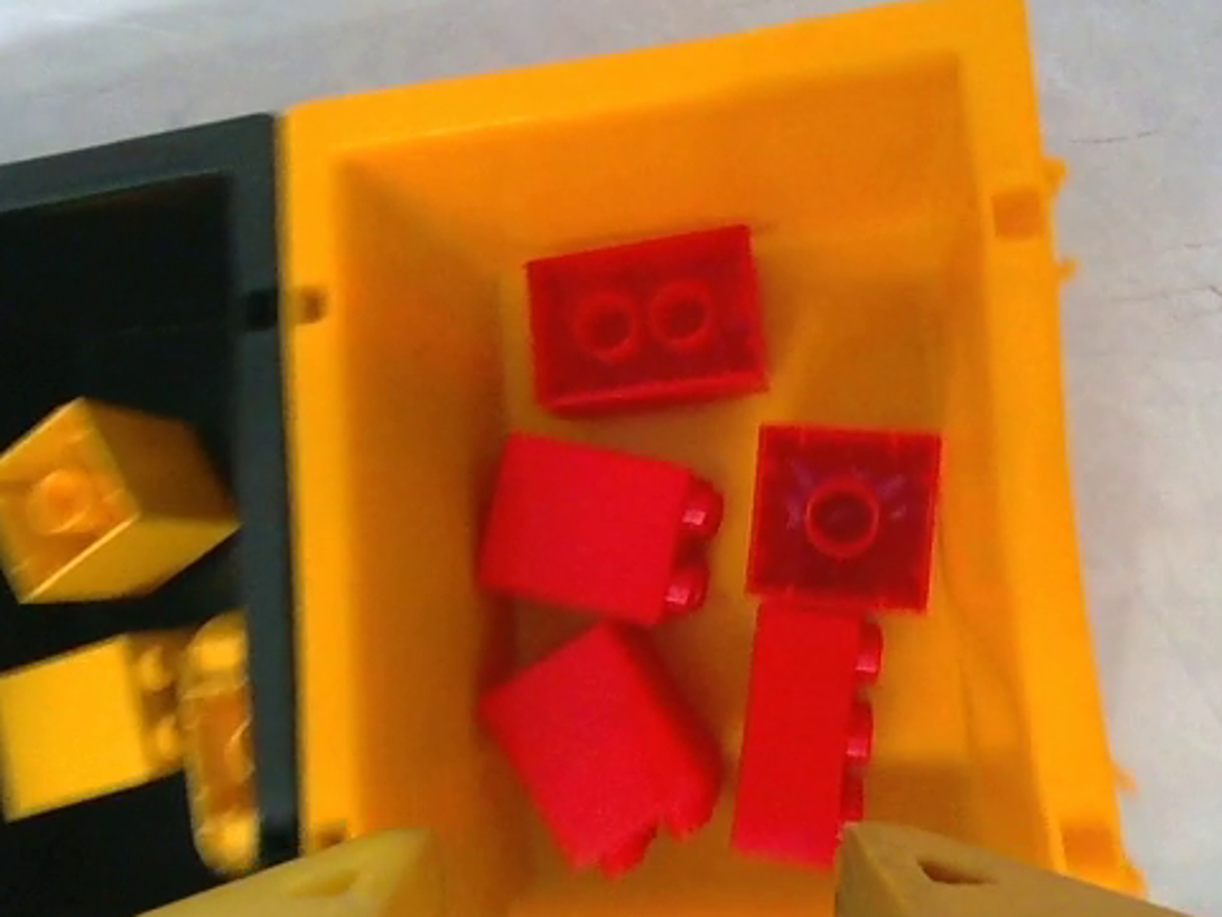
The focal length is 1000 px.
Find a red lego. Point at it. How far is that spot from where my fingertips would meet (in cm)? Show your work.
Where the fingertips would meet: at (635, 883), depth ~ 9.3 cm
Red lego: at (640, 324), depth ~ 21.0 cm
Forward = object depth - fingertip depth = 21.0 - 9.3 = 11.7 cm
Right of the fingertips ~ 0.3 cm
Down from the fingertips ~ -7.3 cm
Total distance = sqrt(forward**2 + right**2 + down**2) = sqrt(11.7**2 + 0.3**2 + (-7.3)**2) = 13.8 cm
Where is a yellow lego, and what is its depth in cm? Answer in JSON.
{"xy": [108, 500], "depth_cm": 21.8}
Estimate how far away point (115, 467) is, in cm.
21.7
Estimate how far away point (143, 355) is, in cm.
26.2
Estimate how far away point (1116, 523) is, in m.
0.207
